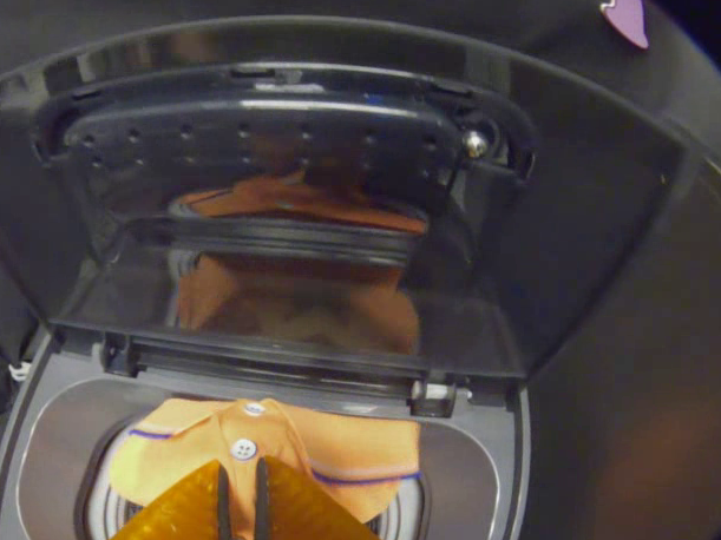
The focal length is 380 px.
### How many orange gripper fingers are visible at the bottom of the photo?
Two fingers.

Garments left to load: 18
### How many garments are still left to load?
There are 18 garments left to load.

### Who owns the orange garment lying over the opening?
I can't tell from the photo who owns the garment.

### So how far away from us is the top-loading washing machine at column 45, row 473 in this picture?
158 mm, roughly.

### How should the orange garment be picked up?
Pinch a fold and lift gently.

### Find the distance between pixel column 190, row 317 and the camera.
Its depth is about 198 mm.

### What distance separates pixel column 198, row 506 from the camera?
Maybe 84 mm.

